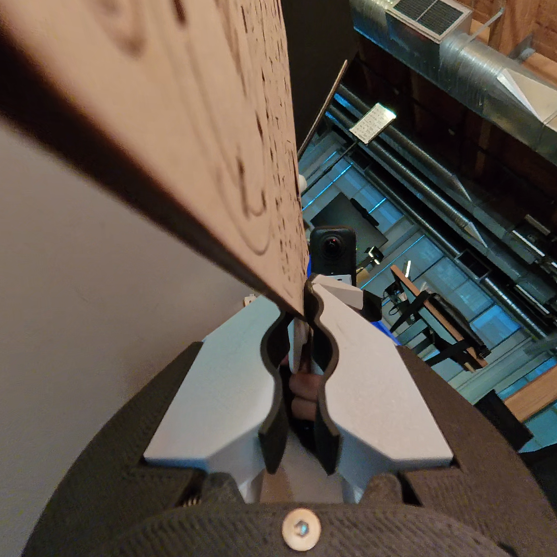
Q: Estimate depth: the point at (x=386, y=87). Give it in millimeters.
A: 5024 mm
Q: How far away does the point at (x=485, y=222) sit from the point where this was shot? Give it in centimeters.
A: 455.1 cm
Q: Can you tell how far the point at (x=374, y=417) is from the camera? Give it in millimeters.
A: 68 mm
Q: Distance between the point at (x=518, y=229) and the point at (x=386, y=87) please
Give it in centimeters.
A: 284.0 cm
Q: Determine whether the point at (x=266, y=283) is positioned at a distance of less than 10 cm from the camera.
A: Yes
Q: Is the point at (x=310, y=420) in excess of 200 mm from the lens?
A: Yes
